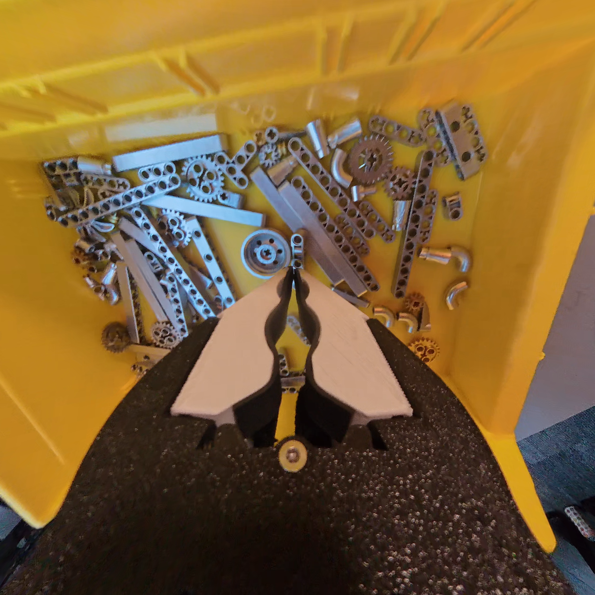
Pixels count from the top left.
Of point (184,47) and point (583,500), the one sitting further away is point (583,500).
The camera's distance to point (467,213) comes out to 14.9 cm.
From point (513,35) to point (319,325) it is 11.4 cm.
In this photo, of point (513,35) and point (167,228), the one closer to the camera is point (513,35).
